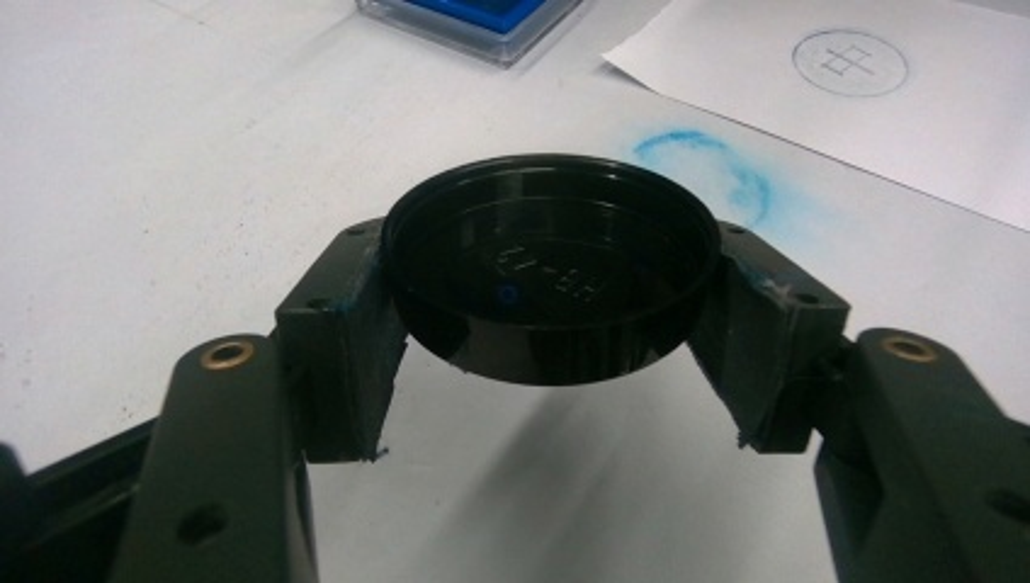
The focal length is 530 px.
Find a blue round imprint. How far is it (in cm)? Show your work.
Position in the image: (683, 154)
Edge pixels: (659, 136), (768, 214)
Span in pixels = sqrt((768 - 659)**2 + (214 - 136)**2) = 134 px
Real span ~ 4.6 cm
Depth = focal length * real span / span in pixels = 530 * 4.6 / 134 = 18.2 cm
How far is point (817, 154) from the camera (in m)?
0.175
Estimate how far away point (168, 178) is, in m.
0.193
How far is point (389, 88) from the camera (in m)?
0.211
